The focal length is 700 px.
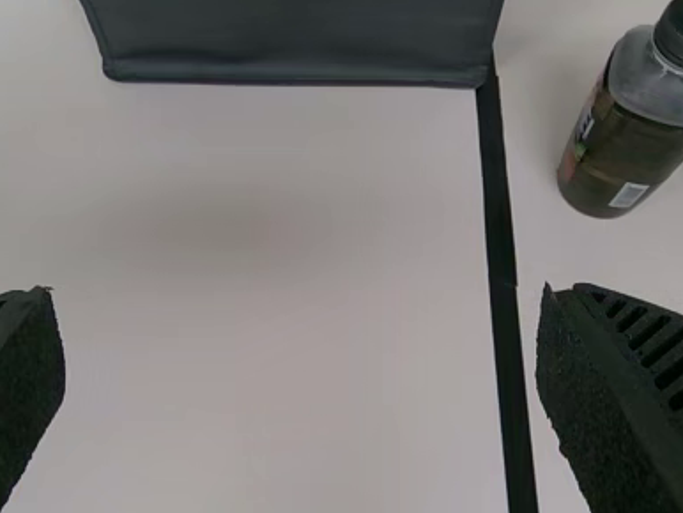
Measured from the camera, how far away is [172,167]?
51.1 centimetres

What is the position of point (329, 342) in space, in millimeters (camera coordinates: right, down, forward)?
(-7, 56, 454)

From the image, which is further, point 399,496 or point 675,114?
point 399,496

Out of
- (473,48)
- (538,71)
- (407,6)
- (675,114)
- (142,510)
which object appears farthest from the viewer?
(538,71)

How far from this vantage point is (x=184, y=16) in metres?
0.490

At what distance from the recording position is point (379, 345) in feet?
1.486

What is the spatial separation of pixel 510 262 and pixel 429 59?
167mm

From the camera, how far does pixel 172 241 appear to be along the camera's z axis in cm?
48.5

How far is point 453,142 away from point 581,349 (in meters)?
0.440

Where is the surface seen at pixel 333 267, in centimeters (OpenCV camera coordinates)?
(-0.5, 0.8, 47.7)

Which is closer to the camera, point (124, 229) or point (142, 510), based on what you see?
point (142, 510)

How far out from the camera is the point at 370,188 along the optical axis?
50.4 cm

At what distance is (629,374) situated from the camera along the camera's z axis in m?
0.087

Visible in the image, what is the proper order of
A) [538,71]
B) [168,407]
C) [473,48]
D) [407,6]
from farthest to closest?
1. [538,71]
2. [473,48]
3. [407,6]
4. [168,407]

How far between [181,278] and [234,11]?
188 mm

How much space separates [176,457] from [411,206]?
0.757 feet

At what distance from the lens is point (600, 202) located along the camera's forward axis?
0.471m

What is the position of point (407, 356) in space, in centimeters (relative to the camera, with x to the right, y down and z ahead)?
(4.3, 6.5, 45.0)

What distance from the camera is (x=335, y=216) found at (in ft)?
1.619

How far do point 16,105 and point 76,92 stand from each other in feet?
0.151

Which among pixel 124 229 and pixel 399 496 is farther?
pixel 124 229

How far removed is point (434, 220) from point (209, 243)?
158 mm

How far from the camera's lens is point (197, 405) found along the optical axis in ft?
1.433
